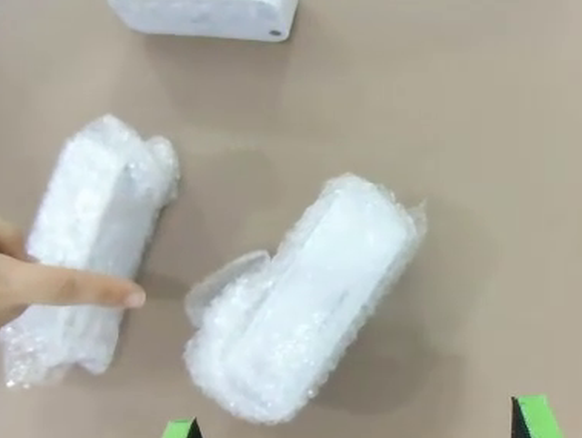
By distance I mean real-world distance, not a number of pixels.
Between the point at [77, 49] and the point at [266, 48], the distance is 17.0cm.
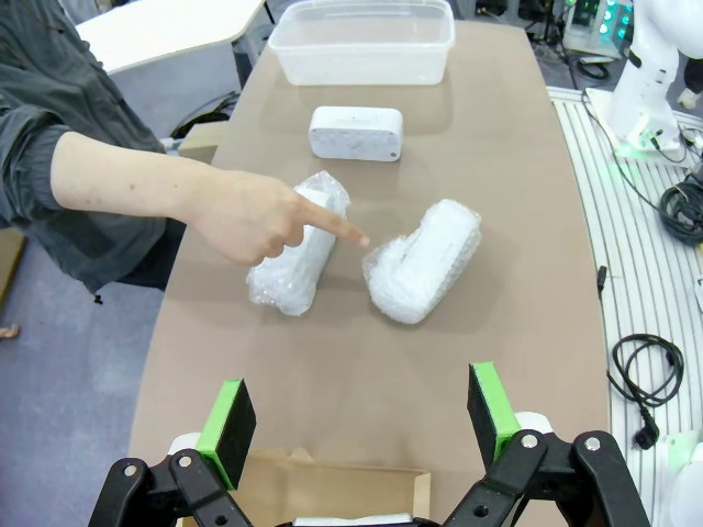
Between the point at [92, 416] and the point at [581, 132], the distance is 200.4cm.
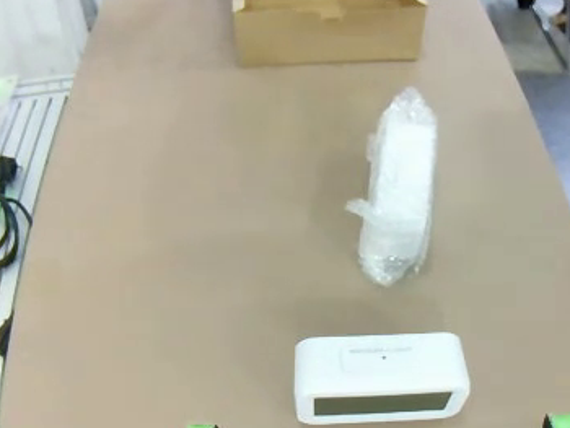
Between the bare clock at [383, 379] and the point at [100, 401], the distance is 25.3cm.
